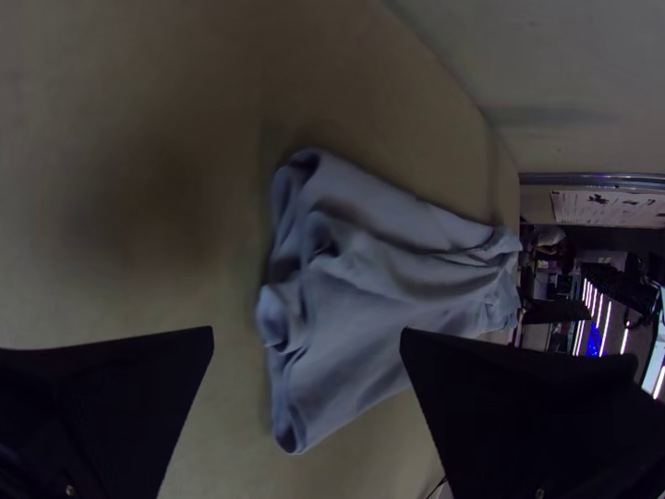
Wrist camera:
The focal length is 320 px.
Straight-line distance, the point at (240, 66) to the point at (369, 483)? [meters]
roughly 0.403 m

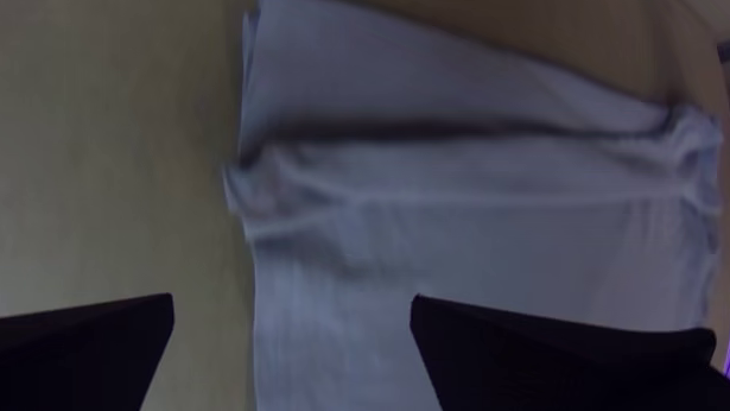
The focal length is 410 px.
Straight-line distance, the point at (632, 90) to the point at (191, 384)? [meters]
roughly 0.480 m

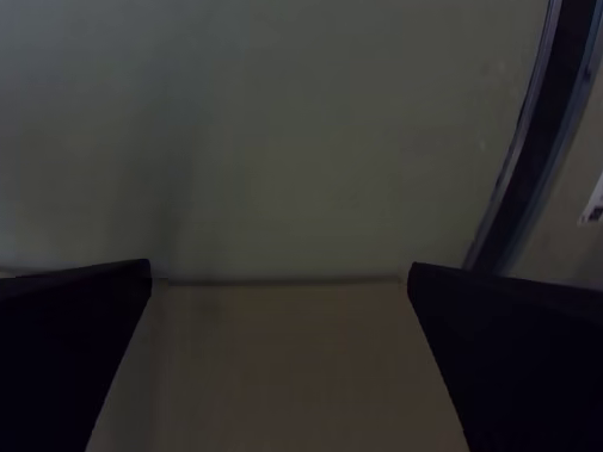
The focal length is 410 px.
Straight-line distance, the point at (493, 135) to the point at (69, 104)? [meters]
roughly 0.539 m

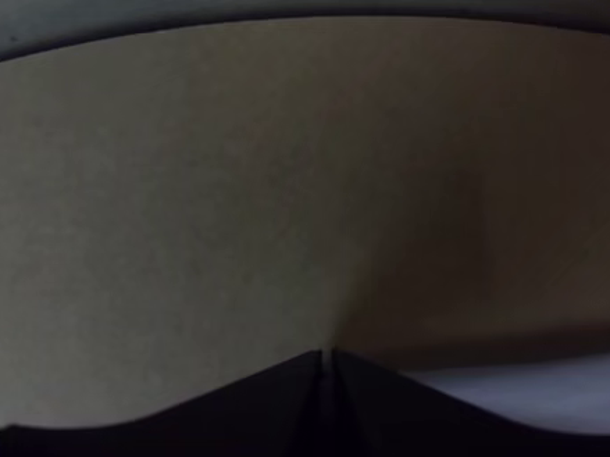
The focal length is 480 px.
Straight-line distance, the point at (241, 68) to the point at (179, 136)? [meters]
roughly 0.033 m

